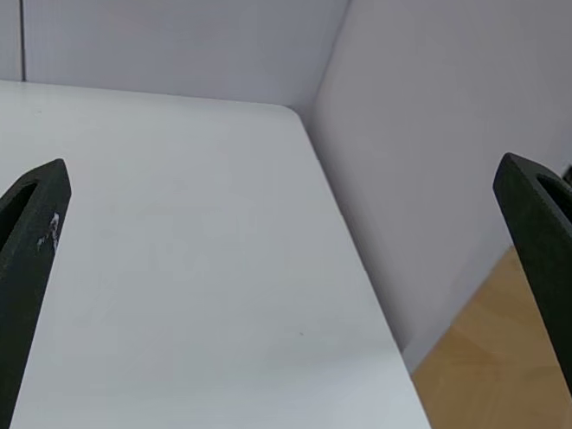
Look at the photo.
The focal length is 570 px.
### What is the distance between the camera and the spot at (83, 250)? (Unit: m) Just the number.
0.611

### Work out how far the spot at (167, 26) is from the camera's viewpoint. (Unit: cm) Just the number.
80.8

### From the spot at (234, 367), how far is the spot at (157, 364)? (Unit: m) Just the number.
0.080

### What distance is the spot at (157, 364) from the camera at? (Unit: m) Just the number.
0.541

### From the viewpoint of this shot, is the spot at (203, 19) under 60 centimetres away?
No

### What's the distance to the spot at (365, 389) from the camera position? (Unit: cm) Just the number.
61.0

